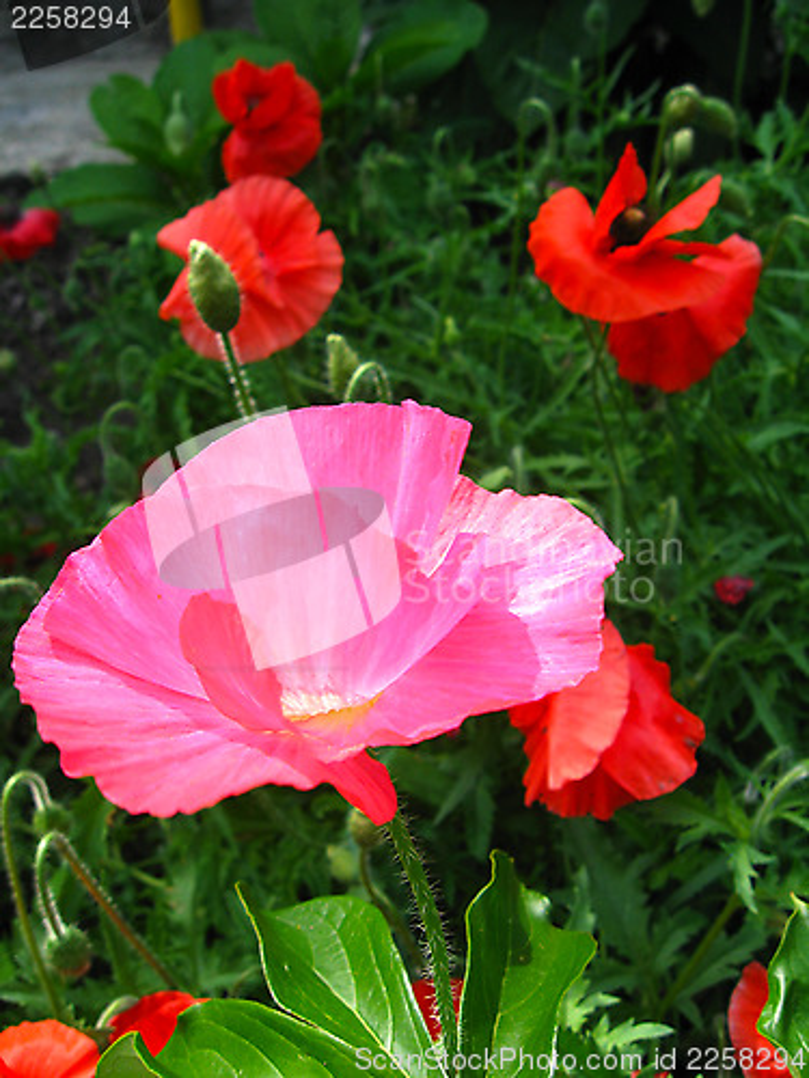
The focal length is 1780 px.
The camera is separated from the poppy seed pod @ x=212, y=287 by 38.5 centimetres.
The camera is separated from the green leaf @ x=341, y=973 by 29.3 centimetres.
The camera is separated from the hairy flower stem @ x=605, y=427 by 45.1 centimetres.
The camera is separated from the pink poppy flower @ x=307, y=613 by 27.1 centimetres.
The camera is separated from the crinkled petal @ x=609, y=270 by 39.9 centimetres.
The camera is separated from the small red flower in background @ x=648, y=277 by 40.1 centimetres.
